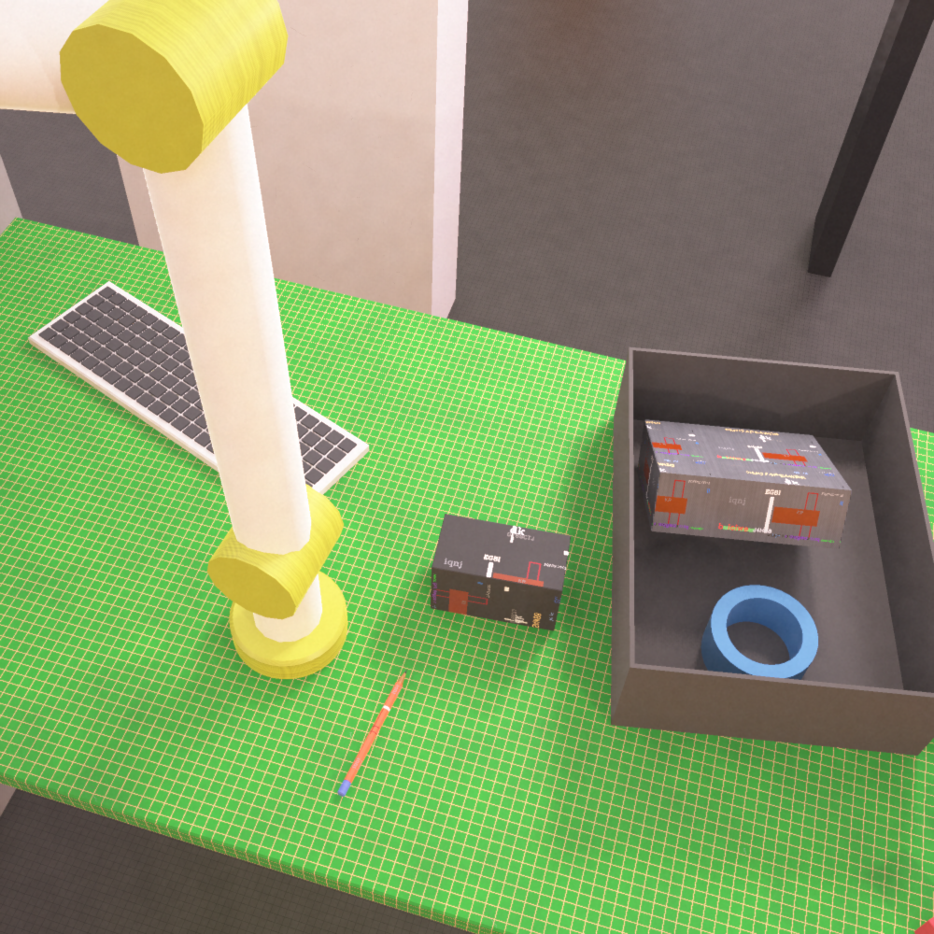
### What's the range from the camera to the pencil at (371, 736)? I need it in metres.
The pencil at (371, 736) lies at roughly 1.06 meters from the camera.

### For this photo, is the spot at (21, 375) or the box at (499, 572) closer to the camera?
Between the spot at (21, 375) and the box at (499, 572), the lens is nearest to the box at (499, 572).

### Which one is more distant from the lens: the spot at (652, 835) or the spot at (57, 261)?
Checking the spot at (652, 835) against the spot at (57, 261), the farther from the camera turns out to be the spot at (57, 261).

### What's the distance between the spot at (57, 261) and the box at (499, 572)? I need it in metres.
The Euclidean distance from the spot at (57, 261) to the box at (499, 572) measures 0.77 meters.

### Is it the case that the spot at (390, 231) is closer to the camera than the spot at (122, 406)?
no

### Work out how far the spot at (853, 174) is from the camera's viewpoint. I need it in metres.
The spot at (853, 174) lies at roughly 2.58 meters from the camera.

